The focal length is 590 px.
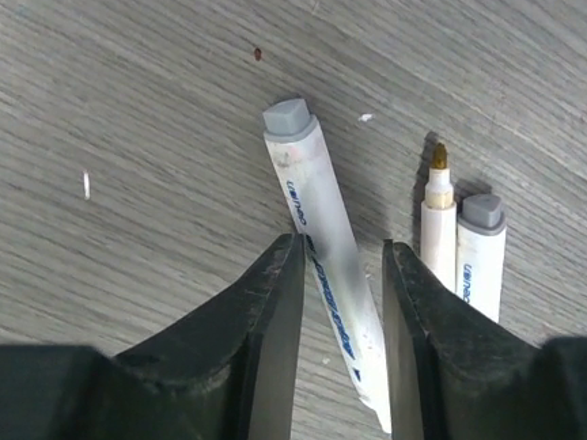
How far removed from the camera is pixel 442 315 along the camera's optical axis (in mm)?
91

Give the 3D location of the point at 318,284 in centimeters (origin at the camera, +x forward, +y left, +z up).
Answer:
(15.8, -0.7, -1.7)

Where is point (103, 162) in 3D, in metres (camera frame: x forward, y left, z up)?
(0.143, 0.045, 0.014)

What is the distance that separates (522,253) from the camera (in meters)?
0.161

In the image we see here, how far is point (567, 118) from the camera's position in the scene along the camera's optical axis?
0.472 ft

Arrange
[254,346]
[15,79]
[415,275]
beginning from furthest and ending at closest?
1. [15,79]
2. [415,275]
3. [254,346]

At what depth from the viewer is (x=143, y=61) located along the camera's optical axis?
133mm

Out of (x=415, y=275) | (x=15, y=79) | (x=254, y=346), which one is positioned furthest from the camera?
(x=15, y=79)

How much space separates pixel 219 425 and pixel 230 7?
96 millimetres

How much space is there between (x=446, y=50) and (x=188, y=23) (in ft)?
0.196

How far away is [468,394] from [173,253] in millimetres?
119

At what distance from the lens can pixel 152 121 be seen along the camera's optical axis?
0.139 meters

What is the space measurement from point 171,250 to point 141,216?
0.46 inches

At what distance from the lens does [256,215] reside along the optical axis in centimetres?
15.2

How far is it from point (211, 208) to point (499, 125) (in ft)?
0.249

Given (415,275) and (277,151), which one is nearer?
(415,275)

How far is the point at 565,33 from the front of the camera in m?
0.134

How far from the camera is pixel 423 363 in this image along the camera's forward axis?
0.071 metres

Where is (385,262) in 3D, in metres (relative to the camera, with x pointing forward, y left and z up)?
(0.130, -0.021, -0.009)

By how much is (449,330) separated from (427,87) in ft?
0.239

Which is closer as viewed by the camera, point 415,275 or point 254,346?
point 254,346

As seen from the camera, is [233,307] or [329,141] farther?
[329,141]

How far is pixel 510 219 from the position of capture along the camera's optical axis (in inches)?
6.15
